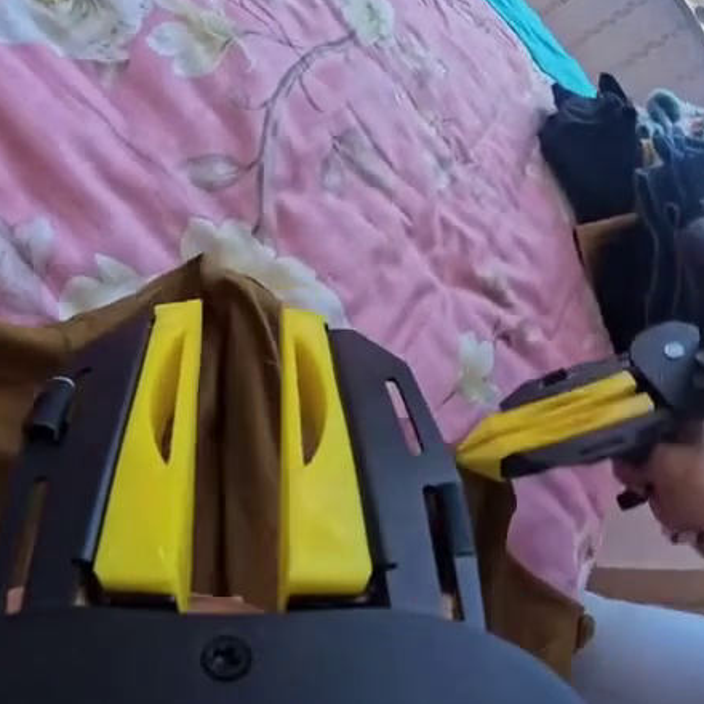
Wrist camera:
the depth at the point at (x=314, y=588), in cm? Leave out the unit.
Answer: 6.5
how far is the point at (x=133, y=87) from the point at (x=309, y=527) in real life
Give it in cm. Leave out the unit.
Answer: 26.0
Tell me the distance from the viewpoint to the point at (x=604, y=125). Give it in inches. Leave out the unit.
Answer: 18.6
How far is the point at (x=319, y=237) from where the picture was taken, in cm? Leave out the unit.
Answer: 28.5
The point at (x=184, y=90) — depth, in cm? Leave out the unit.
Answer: 23.4
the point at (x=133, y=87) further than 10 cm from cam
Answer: yes
